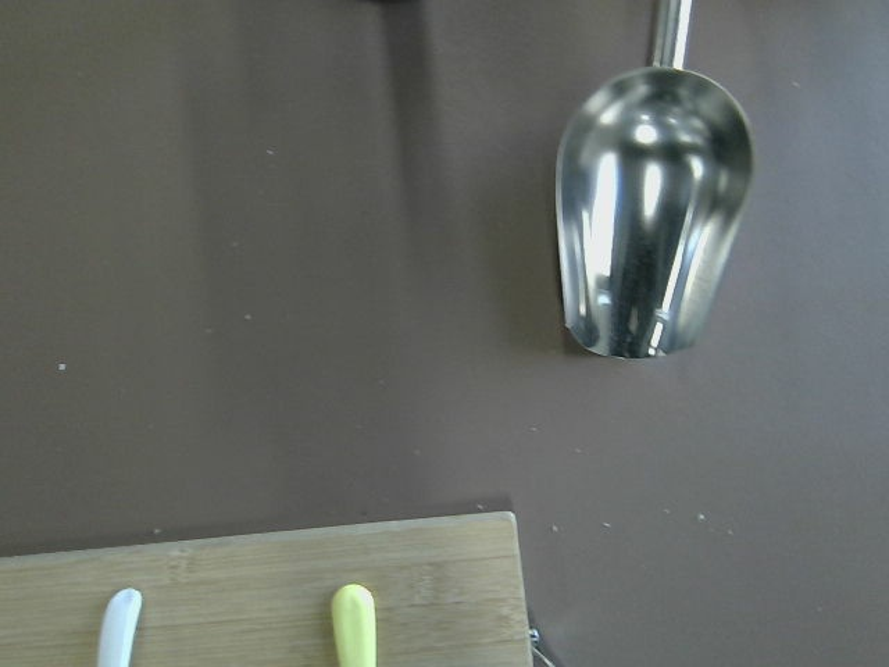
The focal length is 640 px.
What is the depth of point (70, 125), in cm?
37.9
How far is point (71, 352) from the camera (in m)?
0.38
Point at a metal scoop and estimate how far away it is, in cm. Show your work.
Position in the image: (656, 153)
Opposite edges: (654, 28), (654, 355)
Apparent size = 355 − 28 = 327 px
Real size ≈ 16.6 cm
Depth = focal length × real size / apparent size = 640 × 16.6 / 327 = 32.5 cm
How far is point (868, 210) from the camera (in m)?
0.36
